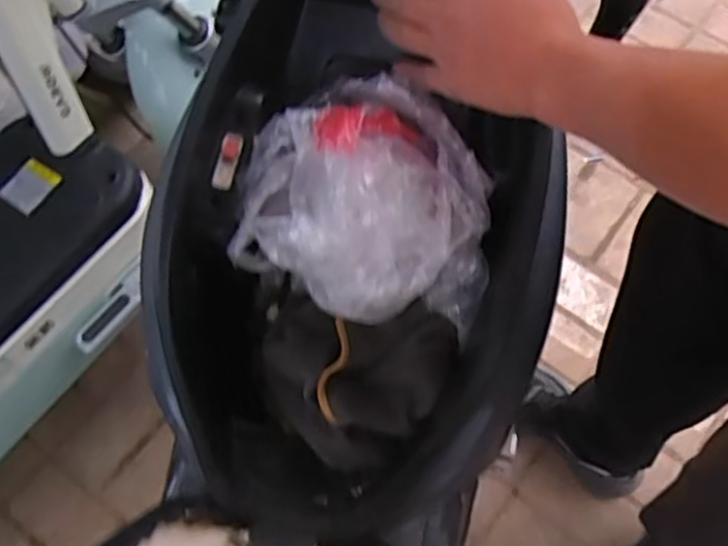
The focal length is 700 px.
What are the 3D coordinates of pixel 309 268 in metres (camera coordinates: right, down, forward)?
(-0.037, -0.003, 0.464)

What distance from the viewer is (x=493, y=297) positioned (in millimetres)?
492

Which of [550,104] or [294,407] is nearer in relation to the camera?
[550,104]

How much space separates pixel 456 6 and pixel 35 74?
0.58 metres

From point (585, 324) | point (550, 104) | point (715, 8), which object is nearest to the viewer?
point (550, 104)

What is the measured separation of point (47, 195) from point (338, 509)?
0.58 m

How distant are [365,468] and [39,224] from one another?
1.849 ft

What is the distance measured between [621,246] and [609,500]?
421 mm

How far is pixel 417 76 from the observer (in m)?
0.49

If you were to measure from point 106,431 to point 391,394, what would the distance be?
697 millimetres

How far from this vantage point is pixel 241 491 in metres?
0.54

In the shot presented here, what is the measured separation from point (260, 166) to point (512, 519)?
754 millimetres

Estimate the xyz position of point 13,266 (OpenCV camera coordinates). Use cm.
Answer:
(-42.7, -0.8, 84.7)

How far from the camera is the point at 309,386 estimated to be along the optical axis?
518mm

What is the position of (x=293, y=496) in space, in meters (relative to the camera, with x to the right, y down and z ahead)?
(-0.055, 0.175, 0.547)

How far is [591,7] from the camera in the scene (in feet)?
4.50

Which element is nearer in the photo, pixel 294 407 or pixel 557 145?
pixel 557 145

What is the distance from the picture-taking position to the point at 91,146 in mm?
879

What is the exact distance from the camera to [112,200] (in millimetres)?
868

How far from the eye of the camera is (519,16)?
1.390ft

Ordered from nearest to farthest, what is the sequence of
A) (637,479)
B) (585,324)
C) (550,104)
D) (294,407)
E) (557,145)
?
(550,104) → (557,145) → (294,407) → (637,479) → (585,324)

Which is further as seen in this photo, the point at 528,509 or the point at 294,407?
the point at 528,509

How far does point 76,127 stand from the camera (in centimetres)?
87.1
